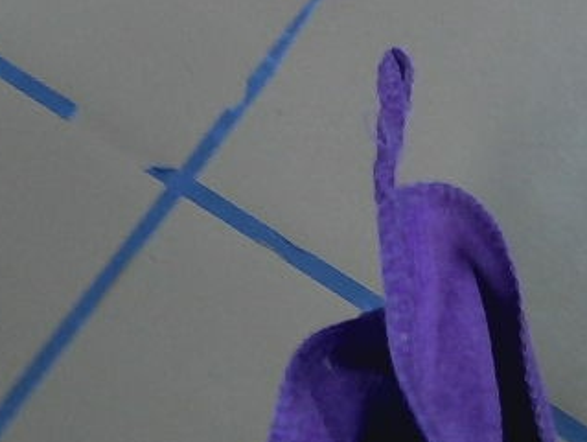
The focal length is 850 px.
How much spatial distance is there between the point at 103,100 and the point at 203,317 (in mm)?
129

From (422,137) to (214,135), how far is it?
0.103 meters

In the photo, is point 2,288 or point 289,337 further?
point 2,288

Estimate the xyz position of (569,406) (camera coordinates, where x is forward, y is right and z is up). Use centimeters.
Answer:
(35.9, 11.7, -7.9)

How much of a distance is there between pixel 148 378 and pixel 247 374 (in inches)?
1.79

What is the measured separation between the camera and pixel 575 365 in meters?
0.364

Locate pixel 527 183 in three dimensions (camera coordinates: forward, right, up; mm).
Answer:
(394, 110, 18)

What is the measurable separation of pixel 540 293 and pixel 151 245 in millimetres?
182

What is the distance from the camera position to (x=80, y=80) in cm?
44.8

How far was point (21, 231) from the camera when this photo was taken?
42.3 cm

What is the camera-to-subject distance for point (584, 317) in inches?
14.58

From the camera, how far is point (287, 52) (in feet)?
1.430

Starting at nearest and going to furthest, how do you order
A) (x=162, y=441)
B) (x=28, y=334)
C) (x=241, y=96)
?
(x=162, y=441) < (x=28, y=334) < (x=241, y=96)

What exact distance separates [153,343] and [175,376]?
1.9 cm

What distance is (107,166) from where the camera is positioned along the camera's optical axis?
0.428 meters

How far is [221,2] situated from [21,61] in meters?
0.111

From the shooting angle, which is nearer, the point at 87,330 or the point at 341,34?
the point at 87,330

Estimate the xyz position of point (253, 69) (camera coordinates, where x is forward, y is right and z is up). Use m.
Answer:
(0.435, -0.021, 0.078)

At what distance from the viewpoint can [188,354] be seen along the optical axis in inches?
15.37

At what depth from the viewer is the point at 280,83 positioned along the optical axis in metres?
0.430

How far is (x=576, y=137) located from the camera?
0.399 metres

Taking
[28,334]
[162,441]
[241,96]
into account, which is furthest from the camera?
[241,96]
